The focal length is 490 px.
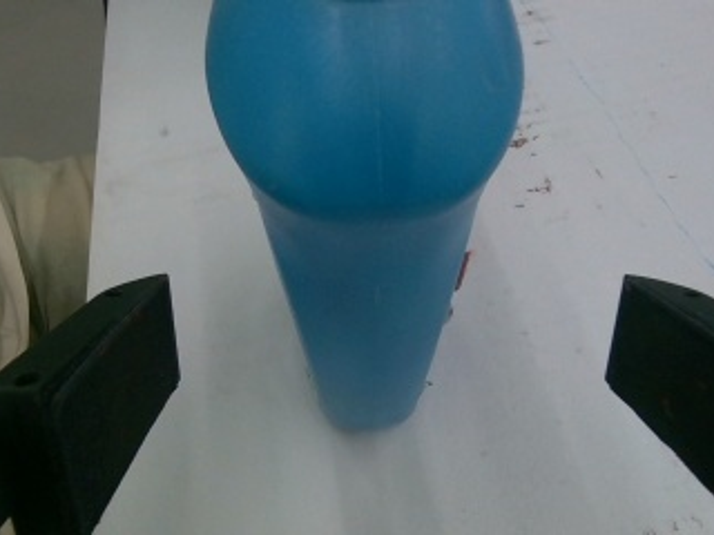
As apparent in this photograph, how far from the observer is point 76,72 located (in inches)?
46.82

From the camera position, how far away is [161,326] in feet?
0.294

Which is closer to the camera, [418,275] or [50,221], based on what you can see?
[418,275]

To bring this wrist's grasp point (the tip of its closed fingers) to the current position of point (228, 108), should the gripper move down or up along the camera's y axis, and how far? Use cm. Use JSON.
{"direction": "up", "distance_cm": 3.2}

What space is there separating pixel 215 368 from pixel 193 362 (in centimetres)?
1.1

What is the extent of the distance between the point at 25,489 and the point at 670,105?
0.338 meters

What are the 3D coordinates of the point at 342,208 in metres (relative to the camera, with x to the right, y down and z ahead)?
(-0.002, -0.008, 0.069)

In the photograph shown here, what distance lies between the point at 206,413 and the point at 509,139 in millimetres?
175

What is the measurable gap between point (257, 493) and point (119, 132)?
22.1 cm

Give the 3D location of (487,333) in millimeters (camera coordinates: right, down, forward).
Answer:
(58, 29, 216)

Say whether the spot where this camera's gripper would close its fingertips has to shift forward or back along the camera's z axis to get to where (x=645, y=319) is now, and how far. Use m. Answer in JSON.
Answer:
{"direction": "back", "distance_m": 0.025}

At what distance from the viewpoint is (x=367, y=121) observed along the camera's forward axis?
0.064 metres

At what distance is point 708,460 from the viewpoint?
2.99 inches

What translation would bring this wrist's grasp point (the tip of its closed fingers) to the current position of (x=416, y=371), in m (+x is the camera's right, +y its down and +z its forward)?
(0.011, 0.021, 0.025)

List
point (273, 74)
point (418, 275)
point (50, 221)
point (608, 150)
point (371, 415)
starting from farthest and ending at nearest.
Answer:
point (50, 221), point (608, 150), point (371, 415), point (418, 275), point (273, 74)

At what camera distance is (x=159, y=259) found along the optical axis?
0.241 m

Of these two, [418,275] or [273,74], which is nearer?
[273,74]

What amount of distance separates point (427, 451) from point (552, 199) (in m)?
0.142

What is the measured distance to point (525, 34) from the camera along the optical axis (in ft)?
1.058

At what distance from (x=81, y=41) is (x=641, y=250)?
1.458m

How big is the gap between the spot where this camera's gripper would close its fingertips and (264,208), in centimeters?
4.3

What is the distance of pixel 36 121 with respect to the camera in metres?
1.103

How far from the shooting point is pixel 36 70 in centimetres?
119.3

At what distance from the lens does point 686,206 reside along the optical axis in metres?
0.247

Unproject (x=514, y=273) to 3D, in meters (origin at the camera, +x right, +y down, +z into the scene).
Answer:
(0.074, 0.003, 0.231)

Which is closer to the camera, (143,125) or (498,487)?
(498,487)

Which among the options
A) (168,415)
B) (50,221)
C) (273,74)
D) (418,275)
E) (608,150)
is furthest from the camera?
(50,221)
